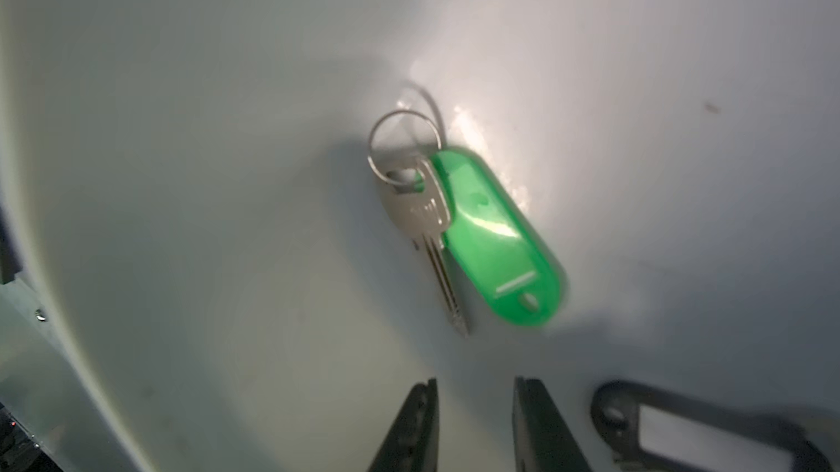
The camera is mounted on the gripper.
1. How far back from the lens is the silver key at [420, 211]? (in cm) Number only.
10.0
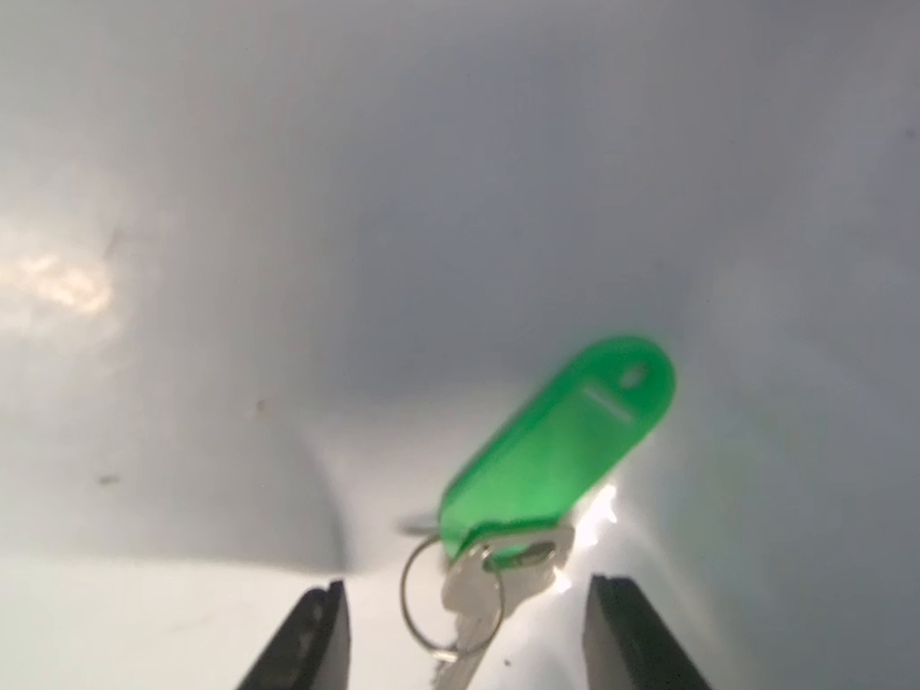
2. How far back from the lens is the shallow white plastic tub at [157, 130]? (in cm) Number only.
6.0
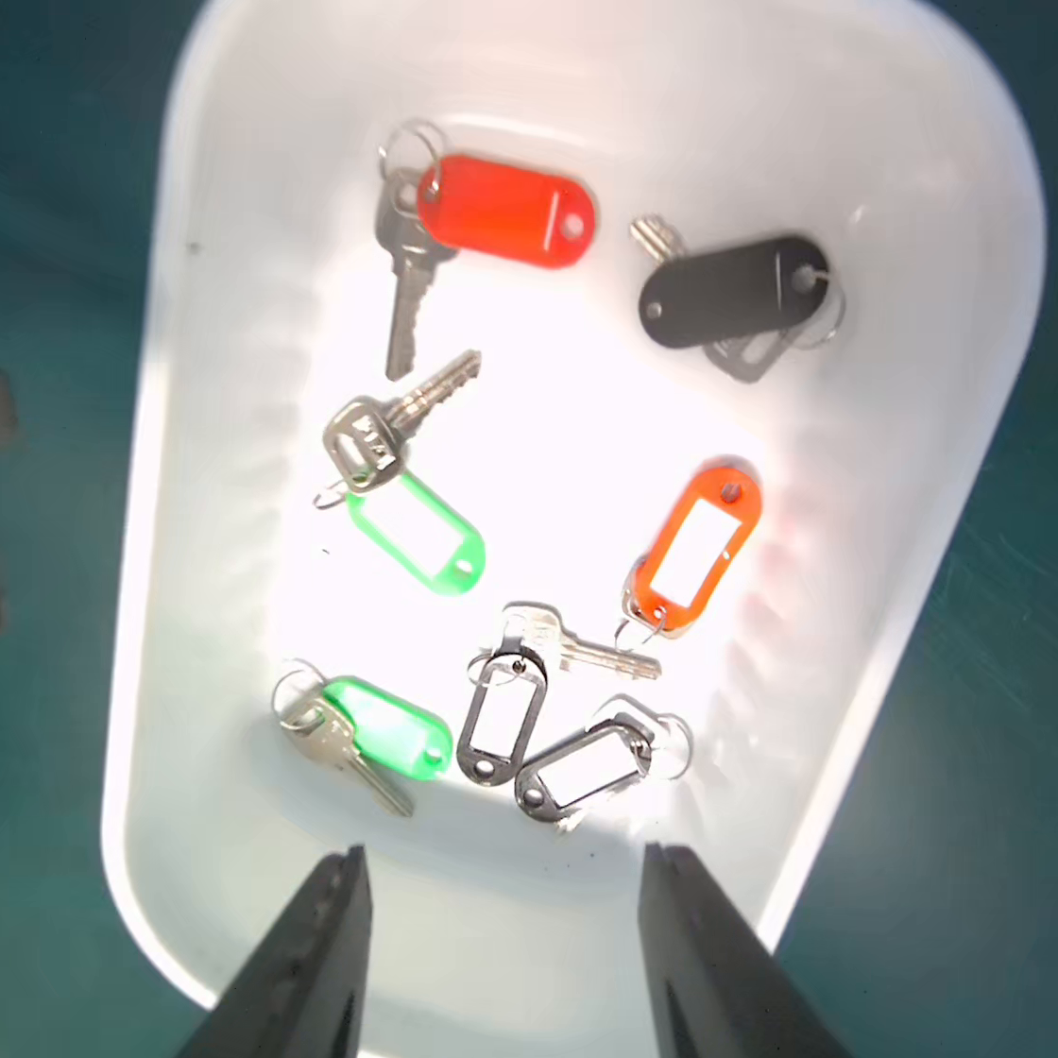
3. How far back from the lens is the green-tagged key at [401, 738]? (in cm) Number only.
21.2
